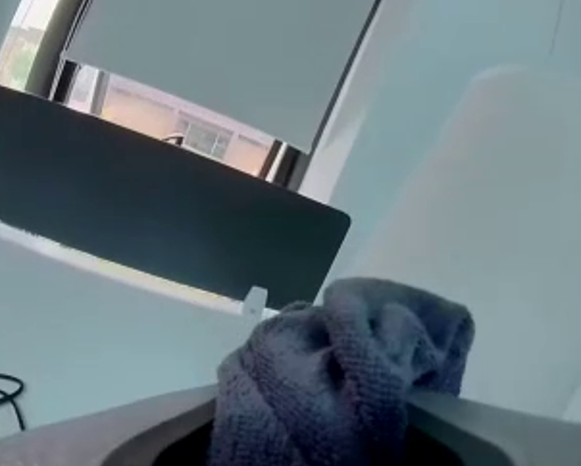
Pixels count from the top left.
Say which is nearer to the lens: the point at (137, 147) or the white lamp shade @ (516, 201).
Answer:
the point at (137, 147)
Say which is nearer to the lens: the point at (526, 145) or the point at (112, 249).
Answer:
the point at (112, 249)
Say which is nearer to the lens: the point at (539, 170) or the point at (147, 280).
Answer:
the point at (147, 280)
